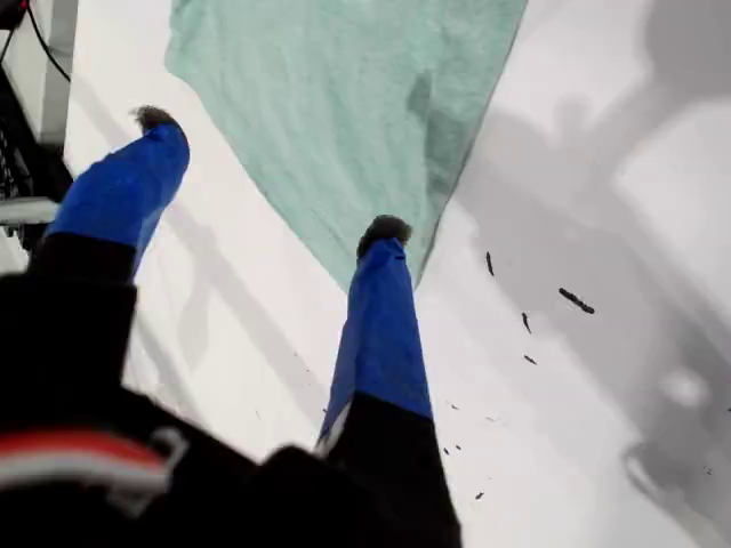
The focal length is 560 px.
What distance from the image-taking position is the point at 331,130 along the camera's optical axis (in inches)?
11.64

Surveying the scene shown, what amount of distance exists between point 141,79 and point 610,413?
0.432 metres

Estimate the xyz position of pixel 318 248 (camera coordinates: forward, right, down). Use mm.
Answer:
(326, -25, -15)

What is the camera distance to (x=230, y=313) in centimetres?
43.2

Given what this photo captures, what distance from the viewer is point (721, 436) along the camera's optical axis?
0.624ft

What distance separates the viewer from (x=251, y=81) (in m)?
0.344

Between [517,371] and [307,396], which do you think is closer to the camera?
[517,371]

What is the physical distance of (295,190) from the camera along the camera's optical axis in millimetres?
332

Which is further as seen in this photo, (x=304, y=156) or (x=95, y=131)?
(x=95, y=131)

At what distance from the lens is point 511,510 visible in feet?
0.859

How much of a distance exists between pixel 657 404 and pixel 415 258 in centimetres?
11.7

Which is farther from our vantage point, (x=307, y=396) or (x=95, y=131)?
(x=95, y=131)

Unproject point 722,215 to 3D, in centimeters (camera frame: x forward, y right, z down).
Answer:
(17.7, 11.3, -1.8)

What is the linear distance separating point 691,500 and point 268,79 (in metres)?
0.289

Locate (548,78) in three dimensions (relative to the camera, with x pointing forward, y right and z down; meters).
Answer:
(0.205, 0.068, -0.071)

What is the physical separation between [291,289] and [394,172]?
0.124 metres

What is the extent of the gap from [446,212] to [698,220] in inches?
3.90

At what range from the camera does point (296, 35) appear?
0.301m

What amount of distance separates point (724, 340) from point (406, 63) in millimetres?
165

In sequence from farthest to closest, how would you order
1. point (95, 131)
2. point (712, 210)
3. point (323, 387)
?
point (95, 131) > point (323, 387) > point (712, 210)

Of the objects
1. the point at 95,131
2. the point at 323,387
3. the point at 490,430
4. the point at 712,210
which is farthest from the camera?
the point at 95,131

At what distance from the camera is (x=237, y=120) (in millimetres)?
368

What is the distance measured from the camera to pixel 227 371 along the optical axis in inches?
18.09
